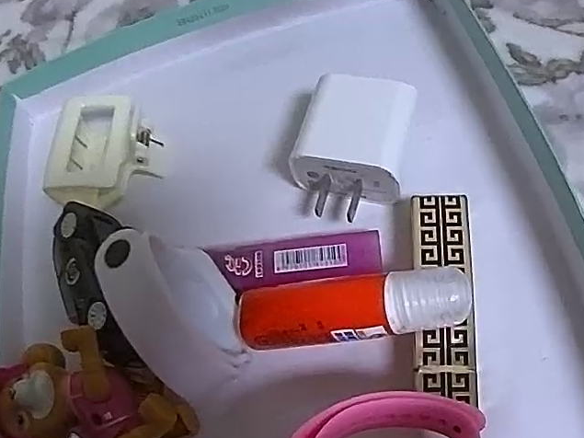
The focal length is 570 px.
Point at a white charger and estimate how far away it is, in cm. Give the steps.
Pixel: (355, 129)
Endpoints: (296, 139), (401, 155)
Size in the image = √((401 − 296)² + (155 − 139)²) = 106 px
Physical size ≈ 3.9 cm
Distance from the camera = focal length × physical size ÷ size in the image = 570 × 3.9 ÷ 106 = 21.0 cm
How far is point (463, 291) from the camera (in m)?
0.167
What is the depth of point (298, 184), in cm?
23.0
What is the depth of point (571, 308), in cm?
19.4
